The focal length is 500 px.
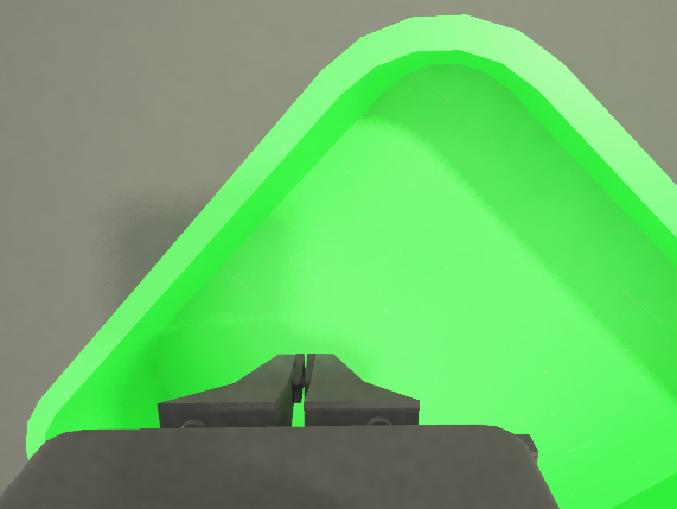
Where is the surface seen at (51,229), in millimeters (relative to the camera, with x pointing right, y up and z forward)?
(-147, 13, 261)

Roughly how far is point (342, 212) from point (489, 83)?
0.260 feet

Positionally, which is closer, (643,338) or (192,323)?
(643,338)

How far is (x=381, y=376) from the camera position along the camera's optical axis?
0.240 metres

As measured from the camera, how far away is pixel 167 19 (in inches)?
8.39

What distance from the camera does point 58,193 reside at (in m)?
0.253

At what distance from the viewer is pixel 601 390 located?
0.217 m

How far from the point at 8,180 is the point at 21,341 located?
9.3 cm

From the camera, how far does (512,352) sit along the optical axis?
8.72 inches

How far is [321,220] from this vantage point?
22.2 cm

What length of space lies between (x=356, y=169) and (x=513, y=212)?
6.8cm

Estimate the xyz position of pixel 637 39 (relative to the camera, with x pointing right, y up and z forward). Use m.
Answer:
(0.108, 0.078, 0.176)

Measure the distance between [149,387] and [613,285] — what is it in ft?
0.740

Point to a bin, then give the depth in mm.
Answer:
[453,275], 216 mm

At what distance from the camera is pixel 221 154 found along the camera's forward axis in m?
0.227

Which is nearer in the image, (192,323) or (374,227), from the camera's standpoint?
(374,227)

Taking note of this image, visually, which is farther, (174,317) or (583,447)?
(174,317)

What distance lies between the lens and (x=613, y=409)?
0.219m
